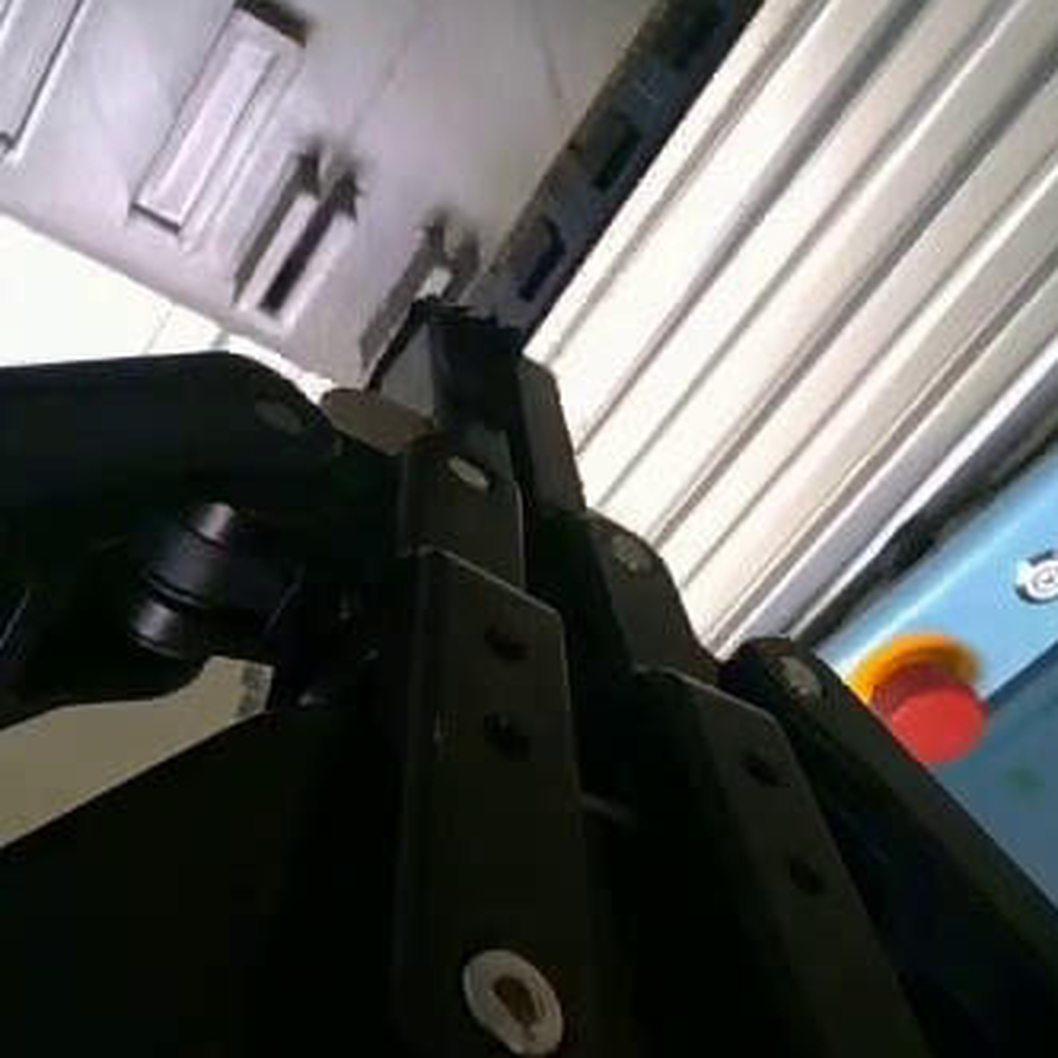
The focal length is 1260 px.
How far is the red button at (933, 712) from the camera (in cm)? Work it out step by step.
True span ~ 3.1 cm
Opposite edges: (893, 671), (971, 750)
Span in pixels = sqrt((971 - 893)**2 + (750 - 671)**2) = 111 px
Distance = focal length * true span / span in pixels = 1260 * 3.1 / 111 = 35.2 cm
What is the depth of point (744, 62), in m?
0.308
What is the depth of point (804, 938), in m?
0.075
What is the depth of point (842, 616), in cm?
39.2
